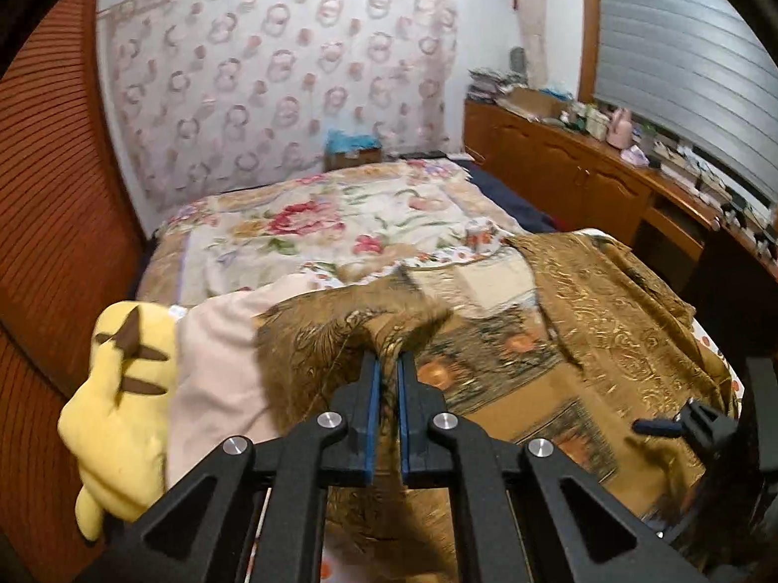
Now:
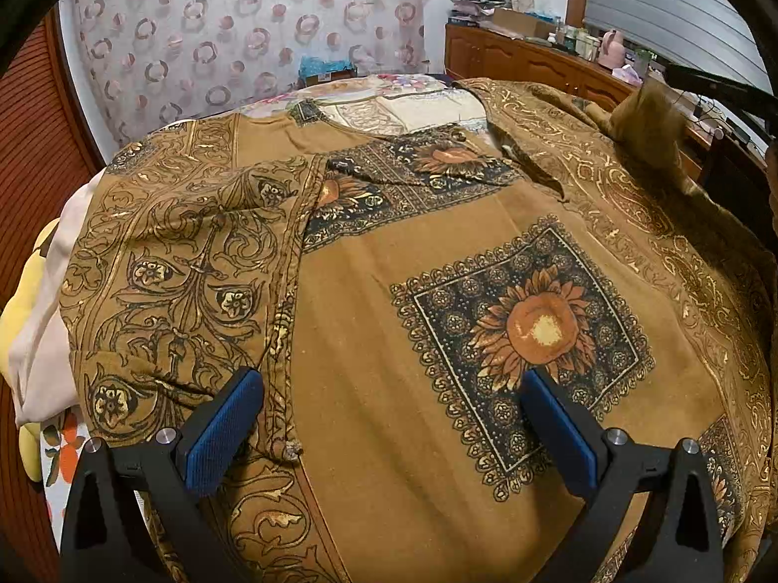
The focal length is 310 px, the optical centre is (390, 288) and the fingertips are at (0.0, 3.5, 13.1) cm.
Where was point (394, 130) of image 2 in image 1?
[475, 312]
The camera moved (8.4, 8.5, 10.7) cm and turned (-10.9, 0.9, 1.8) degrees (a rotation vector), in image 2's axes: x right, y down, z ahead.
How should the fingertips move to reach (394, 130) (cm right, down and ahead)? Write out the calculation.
Same point in image 1: (475, 312)
Lens distortion: too large to triangulate
Depth by eye ≈ 22.4 cm
Right of the camera ≈ 0.3 cm
Down from the camera ≈ -12.5 cm
From the fingertips = (right, down, depth) − fingertips = (0.3, -12.5, 22.4) − (0.0, 3.5, 13.1) = (0.3, -16.0, 9.3) cm
Is that point where the fingertips would close? no
